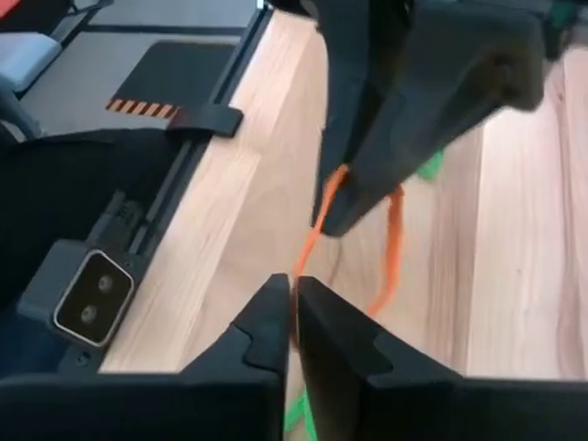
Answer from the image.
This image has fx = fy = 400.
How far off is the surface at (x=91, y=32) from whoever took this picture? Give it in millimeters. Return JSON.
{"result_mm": 1955}
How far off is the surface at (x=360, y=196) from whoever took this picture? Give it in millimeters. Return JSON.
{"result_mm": 130}
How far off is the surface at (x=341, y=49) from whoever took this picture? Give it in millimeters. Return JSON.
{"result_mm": 127}
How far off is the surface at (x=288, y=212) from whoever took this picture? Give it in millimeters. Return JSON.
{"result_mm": 251}
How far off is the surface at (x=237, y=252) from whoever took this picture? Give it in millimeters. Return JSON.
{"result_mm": 240}
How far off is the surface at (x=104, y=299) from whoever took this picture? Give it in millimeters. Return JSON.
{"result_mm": 204}
